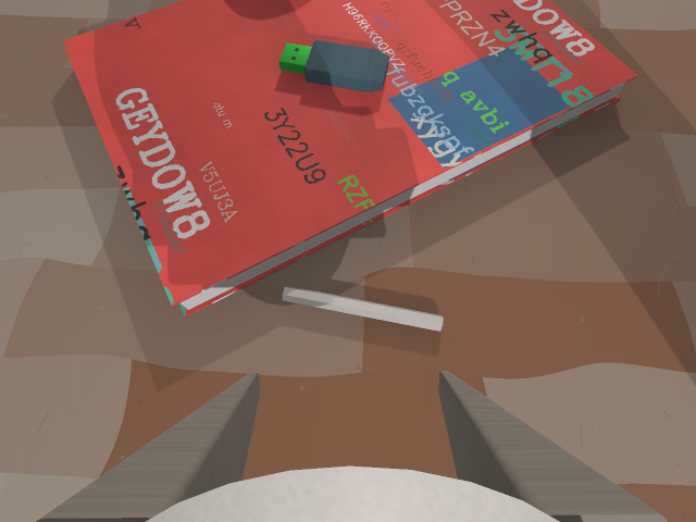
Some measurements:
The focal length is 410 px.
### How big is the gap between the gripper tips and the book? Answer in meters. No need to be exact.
0.09

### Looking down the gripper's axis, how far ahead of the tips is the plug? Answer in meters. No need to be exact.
0.10

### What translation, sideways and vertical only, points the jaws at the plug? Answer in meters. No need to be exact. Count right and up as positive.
[+0.00, +0.08]

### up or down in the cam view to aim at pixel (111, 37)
up

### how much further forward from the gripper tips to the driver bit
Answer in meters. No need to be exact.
0.04

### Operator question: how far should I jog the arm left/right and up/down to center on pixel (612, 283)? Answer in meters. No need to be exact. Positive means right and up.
[+0.10, +0.00]

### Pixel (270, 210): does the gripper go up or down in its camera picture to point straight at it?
up

